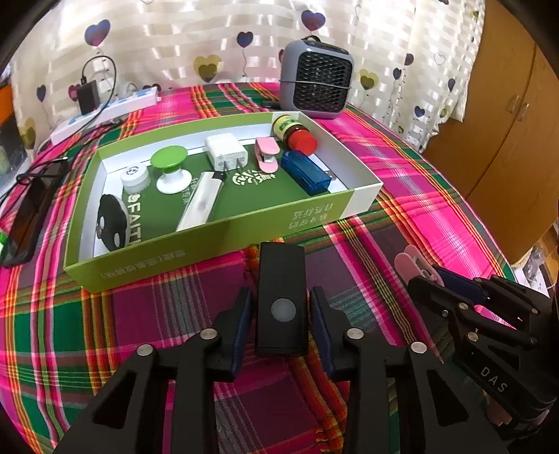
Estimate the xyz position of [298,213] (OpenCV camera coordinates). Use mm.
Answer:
(13, -15, 140)

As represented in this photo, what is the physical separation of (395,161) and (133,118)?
42.8 cm

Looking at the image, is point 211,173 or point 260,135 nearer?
point 211,173

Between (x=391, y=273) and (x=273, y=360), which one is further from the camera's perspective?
(x=391, y=273)

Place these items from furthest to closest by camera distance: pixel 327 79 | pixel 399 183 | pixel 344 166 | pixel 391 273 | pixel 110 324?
pixel 327 79
pixel 399 183
pixel 344 166
pixel 391 273
pixel 110 324

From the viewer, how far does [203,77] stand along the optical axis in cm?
38.2

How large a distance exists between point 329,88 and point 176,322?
34.7cm

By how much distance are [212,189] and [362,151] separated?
20.8 centimetres

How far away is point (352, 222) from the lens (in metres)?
0.177

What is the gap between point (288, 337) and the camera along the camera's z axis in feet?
0.315

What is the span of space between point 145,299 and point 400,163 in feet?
1.122

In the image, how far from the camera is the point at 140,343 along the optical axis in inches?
3.78

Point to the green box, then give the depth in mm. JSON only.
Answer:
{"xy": [216, 241], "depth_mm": 124}

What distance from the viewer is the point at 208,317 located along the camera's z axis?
0.378 feet

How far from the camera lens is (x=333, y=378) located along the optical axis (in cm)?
6.5

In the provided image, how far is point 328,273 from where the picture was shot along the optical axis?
0.144 m

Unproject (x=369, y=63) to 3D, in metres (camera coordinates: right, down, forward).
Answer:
(0.282, -0.538, 0.458)

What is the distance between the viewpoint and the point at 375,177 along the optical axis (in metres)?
0.166

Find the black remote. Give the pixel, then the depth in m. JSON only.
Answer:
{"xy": [281, 296], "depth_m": 0.108}
